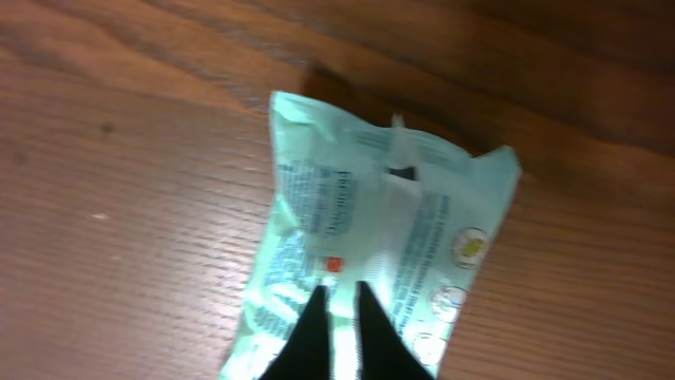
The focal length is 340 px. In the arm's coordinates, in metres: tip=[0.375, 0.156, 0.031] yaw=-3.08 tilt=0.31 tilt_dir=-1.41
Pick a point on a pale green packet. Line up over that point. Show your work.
Pale green packet: pixel (366, 225)
Spot straight below the gripper: (336, 279)
Gap right in the image ≈ 0.010 m
Gap up in the image ≈ 0.019 m
Image right, in the arm's axes = (cos(yaw), sin(yaw)) = (cos(-3.08), sin(-3.08)) = (-0.998, -0.062)
Image up, in the arm's axes = (-sin(yaw), cos(yaw)) = (0.062, -0.998)
Move = gap right × image right + gap up × image up = 0.010 × (-0.998, -0.062) + 0.019 × (0.062, -0.998) = (-0.009, -0.020) m
Goal = tip + move = (0.375, 0.156) + (-0.009, -0.020) = (0.366, 0.136) m
Length of the move = √((-0.009)² + (-0.020)²) = 0.022 m
Lined up to begin with (within 0.02 m)? 0.022 ≥ 0.02, so no
